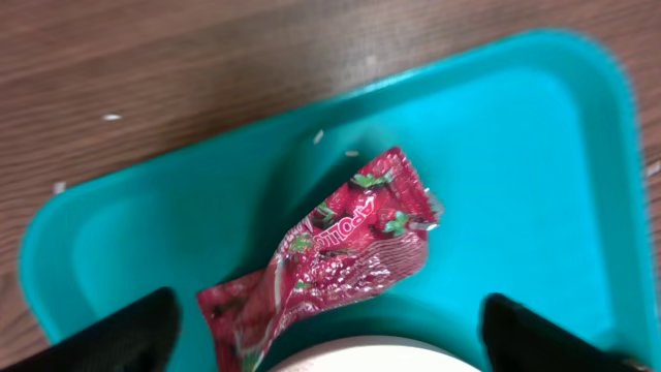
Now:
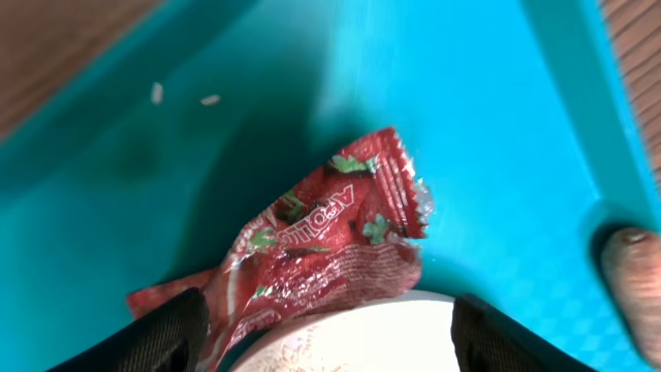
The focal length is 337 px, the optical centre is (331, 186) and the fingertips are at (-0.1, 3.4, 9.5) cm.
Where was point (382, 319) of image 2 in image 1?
[395, 360]
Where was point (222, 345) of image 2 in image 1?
[271, 330]
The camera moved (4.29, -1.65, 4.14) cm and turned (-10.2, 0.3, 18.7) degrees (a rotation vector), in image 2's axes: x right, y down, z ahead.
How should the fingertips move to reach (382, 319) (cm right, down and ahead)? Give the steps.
In image 1: (395, 360)
Lens distortion: small
With the camera's turn undone = (395, 360) rotated by (10.2, -0.3, -18.7) degrees = (429, 264)
Disparity in y = 264 - 319 = -55 px
Pixels from centre = 264 - 186 = 78 px
Depth = (focal length * move down - pixels from centre * move ahead) / disparity = (337 * (-1.65) - 78 * 4.14) / (-55) = (-556.05 - 322.92) / (-55) = -878.97 / (-55) = 16.0 cm
Right of the camera = (x - centre x) * depth / focal length = (382 - 331) * 16.0 / 337 = 2.4 cm
Down from the camera = (y - centre y) * depth / focal length = (319 - 186) * 16.0 / 337 = 6.3 cm
From the fingertips = (right, down, depth) - fingertips = (2.4, 6.3, 16.0) - (-0.1, 3.4, 9.5) = (2.5, 2.9, 6.5) cm
Between the fingers? no
